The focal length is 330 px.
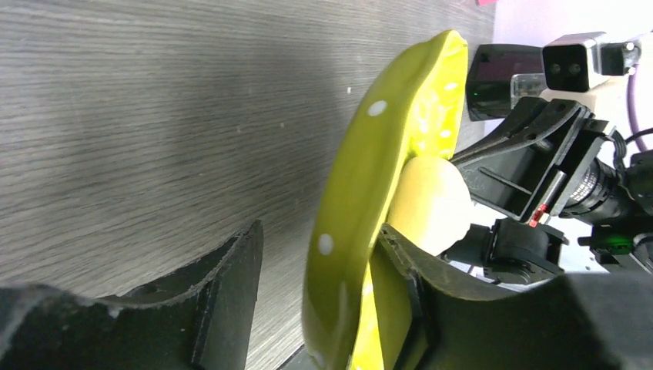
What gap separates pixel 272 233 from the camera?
21.7 centimetres

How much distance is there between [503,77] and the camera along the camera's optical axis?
0.507 m

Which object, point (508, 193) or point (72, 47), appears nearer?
point (72, 47)

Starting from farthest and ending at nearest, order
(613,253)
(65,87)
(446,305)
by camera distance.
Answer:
(613,253)
(65,87)
(446,305)

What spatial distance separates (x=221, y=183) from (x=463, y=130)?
478mm

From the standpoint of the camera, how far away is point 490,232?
1.569ft

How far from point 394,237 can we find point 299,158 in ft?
0.406

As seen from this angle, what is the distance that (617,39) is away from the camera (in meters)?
0.252

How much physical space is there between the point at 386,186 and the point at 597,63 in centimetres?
25.0

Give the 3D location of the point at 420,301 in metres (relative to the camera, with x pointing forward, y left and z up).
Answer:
(0.077, -0.022, -0.027)

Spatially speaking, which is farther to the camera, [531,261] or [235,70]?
[531,261]

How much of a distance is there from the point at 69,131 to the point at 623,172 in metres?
0.382

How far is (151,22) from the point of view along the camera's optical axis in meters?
0.139

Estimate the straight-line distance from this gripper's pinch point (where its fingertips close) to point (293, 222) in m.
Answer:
0.086

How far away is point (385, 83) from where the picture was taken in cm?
14.3

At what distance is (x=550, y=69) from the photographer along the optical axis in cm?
28.6

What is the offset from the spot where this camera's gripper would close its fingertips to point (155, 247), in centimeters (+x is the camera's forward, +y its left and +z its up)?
(0.5, 7.7, -1.1)

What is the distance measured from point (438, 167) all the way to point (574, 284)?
162 mm

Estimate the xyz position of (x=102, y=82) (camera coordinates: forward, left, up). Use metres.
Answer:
(0.128, 0.087, 0.040)

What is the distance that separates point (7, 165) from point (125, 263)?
5.7 centimetres

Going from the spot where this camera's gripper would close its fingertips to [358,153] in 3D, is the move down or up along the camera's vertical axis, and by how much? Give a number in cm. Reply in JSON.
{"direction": "up", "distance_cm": 3.1}

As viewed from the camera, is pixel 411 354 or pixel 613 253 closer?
pixel 411 354

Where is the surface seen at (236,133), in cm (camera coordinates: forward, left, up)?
(18.2, 5.0, 2.8)

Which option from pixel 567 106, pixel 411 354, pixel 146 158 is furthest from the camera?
pixel 567 106

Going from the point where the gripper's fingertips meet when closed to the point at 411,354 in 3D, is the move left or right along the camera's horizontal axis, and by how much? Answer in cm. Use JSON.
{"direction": "right", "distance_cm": 2.5}

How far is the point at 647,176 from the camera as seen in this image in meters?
0.262

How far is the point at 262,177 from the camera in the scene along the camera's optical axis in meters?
0.203
